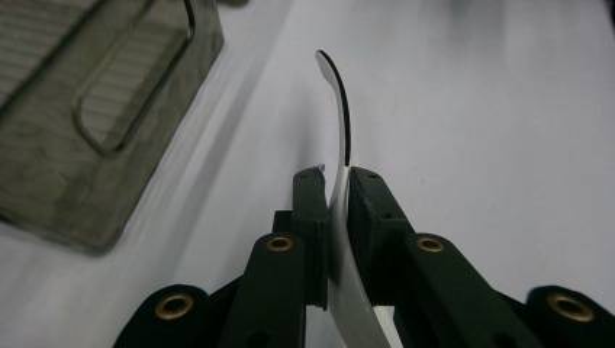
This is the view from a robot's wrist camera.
Q: Taking 40 cm as the threshold, is the point at <538, 35> beyond it from the camera? Yes or no?
A: no
Q: How far into the scene is the point at <129, 173>, counting from the camera?
A: Relative to the camera, the point at <129, 173> sits at a depth of 14.1 cm.
Q: Check whether the distance from the camera to the point at <435, 166> is below 8 cm. Yes or no?
A: no
Q: what depth is the point at <142, 144> at
A: The camera sees the point at <142, 144> at a depth of 14.5 cm.
Q: How far does the point at <126, 58> lie from the point of view of this shot?
A: Looking through the camera, the point at <126, 58> is about 18.5 cm away.
Q: Say the depth of the point at <343, 73>.
A: The camera is separated from the point at <343, 73> by 19.7 cm.
